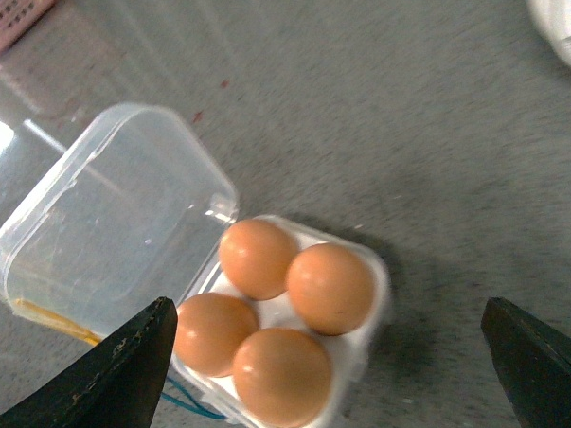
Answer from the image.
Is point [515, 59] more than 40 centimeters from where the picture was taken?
No
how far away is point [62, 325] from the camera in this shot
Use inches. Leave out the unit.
6.2
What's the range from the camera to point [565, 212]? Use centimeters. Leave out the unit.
18.7
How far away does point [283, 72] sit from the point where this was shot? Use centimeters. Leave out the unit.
36.1
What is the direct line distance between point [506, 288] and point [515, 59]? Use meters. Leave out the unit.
0.163
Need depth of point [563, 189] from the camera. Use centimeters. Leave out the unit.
19.4
